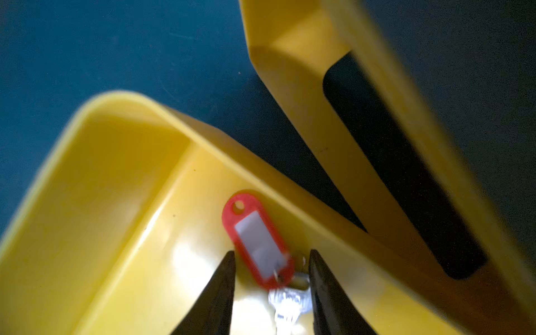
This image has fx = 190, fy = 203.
To line the gripper up with the red-tag keys at (258, 240) in its own frame, it must move 1 cm up.
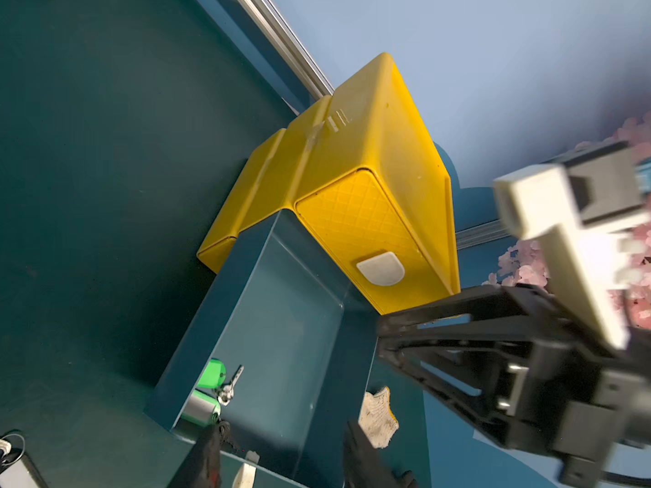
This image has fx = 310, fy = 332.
To line the gripper up with the black-and-white tag at (19, 482) in its own frame, it must move 13 cm down.
